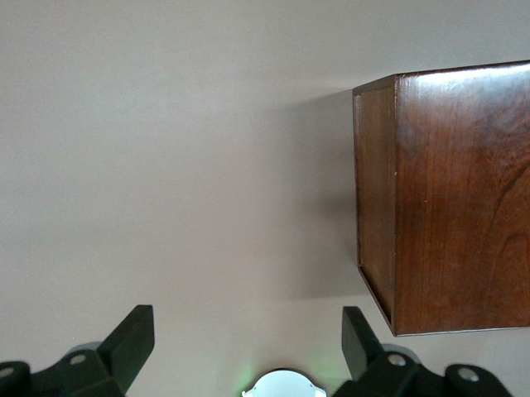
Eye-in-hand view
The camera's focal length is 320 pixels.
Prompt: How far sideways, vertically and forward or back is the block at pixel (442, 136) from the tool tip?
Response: 215 millimetres to the right; 121 millimetres up; 220 millimetres forward

